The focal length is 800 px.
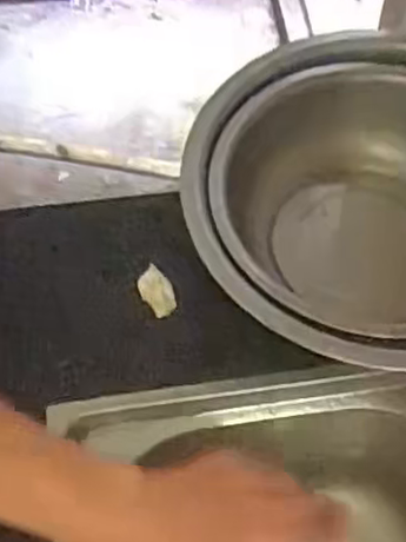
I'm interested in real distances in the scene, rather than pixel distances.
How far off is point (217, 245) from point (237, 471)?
21.2cm

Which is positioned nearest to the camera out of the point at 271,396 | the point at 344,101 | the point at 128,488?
the point at 128,488

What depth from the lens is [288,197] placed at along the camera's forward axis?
766 millimetres

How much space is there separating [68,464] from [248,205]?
393 millimetres

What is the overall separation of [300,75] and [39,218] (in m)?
0.268

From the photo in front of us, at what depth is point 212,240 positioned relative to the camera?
0.625 meters

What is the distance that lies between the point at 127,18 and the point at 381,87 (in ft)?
4.402

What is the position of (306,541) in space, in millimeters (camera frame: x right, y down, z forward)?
(61, 158, 450)

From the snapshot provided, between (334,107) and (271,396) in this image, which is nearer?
(271,396)

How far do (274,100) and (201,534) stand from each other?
414 millimetres

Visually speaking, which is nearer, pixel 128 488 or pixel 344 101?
pixel 128 488

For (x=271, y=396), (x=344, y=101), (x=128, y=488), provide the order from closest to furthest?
(x=128, y=488) → (x=271, y=396) → (x=344, y=101)

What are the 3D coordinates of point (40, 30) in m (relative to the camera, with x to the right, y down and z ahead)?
(-0.367, -0.538, 1.970)

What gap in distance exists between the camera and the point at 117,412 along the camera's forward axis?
63.9cm

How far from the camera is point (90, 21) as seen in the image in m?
1.967

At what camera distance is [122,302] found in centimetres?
74.9

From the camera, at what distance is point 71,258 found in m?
0.754

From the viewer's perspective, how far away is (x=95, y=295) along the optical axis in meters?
0.753

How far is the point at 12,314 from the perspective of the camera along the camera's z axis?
30.11 inches

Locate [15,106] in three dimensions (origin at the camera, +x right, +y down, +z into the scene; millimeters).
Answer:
(-420, -361, 1924)

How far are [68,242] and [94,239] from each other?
0.025 meters

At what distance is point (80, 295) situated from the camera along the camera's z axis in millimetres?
756

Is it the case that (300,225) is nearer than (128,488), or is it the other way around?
(128,488)
